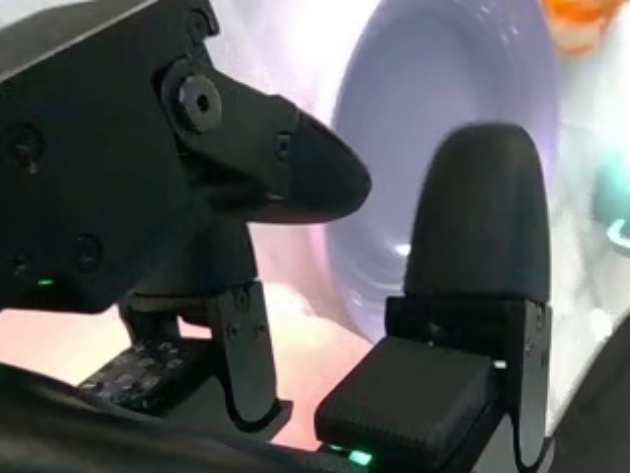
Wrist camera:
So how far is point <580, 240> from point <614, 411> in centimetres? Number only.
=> 44.7
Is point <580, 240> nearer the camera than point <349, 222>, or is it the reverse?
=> point <349, 222>
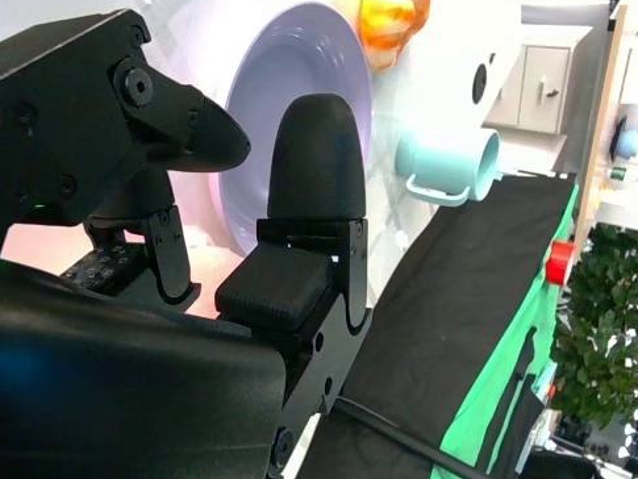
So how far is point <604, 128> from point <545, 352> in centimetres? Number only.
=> 104.2
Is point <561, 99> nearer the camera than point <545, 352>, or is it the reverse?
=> point <545, 352>
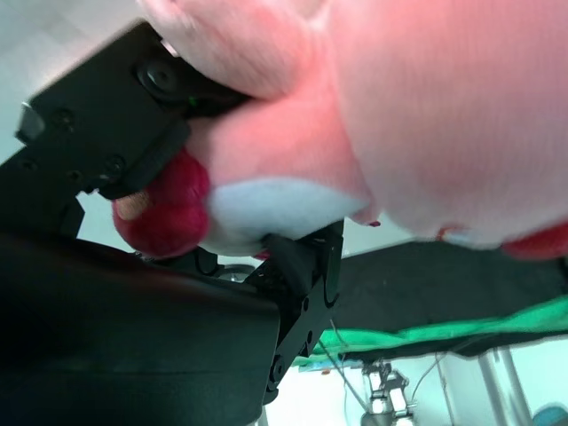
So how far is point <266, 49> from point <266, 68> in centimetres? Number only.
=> 0.4
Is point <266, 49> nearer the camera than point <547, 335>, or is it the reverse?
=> point <266, 49>
